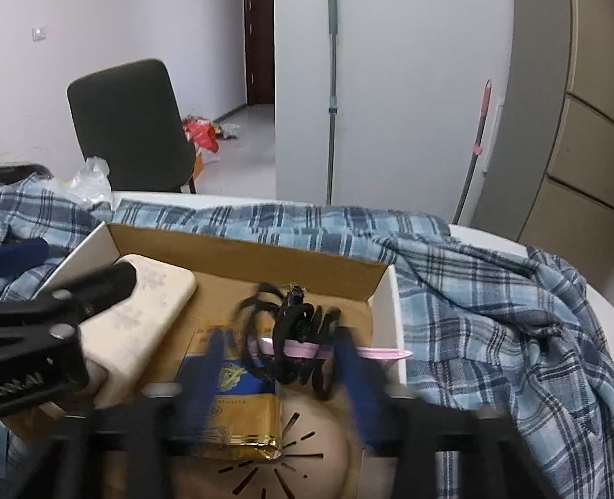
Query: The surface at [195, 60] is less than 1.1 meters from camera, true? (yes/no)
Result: No
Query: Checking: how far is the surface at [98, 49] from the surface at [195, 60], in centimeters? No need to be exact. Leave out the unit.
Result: 126
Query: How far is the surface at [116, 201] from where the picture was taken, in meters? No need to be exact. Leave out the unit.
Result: 0.32
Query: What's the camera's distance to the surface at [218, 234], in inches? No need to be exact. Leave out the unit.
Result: 11
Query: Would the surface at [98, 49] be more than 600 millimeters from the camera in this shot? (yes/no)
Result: Yes
